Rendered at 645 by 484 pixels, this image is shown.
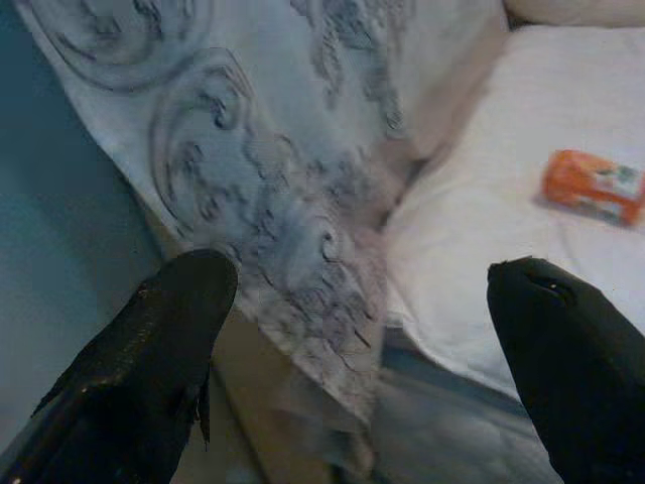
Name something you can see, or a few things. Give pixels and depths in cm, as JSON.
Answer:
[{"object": "patterned throw", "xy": [273, 193], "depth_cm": 28.0}]

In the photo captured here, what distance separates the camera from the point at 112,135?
0.197 metres

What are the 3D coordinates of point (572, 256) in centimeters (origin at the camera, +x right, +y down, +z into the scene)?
(24.6, 1.4, 40.8)

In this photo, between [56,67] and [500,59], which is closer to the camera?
[56,67]

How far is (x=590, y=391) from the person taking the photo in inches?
2.59

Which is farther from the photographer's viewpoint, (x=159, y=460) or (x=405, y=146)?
(x=405, y=146)

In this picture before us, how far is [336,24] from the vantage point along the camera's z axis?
0.357 meters

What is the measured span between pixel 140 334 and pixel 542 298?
0.234 feet

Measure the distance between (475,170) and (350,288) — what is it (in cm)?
30.8

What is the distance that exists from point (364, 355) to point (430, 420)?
133 mm

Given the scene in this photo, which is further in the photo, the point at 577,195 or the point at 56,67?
the point at 577,195

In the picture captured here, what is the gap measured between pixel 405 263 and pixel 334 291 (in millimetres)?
132

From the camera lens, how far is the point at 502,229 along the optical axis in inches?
17.70

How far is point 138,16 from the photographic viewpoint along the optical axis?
20.1 centimetres

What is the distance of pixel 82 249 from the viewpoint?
0.307 m

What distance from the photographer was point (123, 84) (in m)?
0.200

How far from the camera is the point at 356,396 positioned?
34.2 centimetres

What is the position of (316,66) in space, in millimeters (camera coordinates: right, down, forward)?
(-6, -145, 339)
